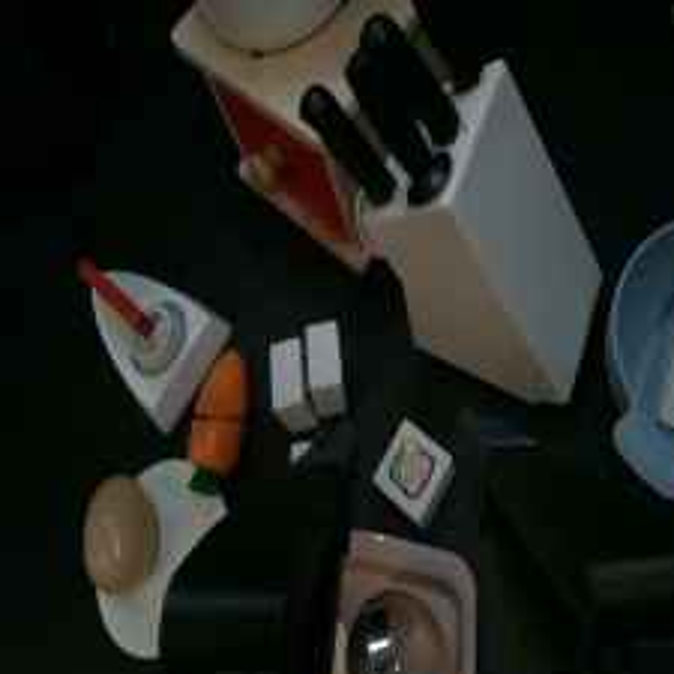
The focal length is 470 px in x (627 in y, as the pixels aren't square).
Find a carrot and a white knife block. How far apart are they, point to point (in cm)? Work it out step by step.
Carrot: at (217, 429), depth ≈ 33.3 cm
White knife block: at (498, 277), depth ≈ 24.6 cm
Difference in the image plane ≈ 19.0 cm
Depth difference = 33.3 - 24.6 = 8.7 cm
Distance = √(difference in the image plane² + depth difference²) = √(19.0² + 8.7²) = 20.9 cm
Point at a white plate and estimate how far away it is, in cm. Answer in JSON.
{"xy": [133, 618], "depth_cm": 33.2}
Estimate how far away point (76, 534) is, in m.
0.366
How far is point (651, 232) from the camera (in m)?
0.339
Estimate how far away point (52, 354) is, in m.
0.425
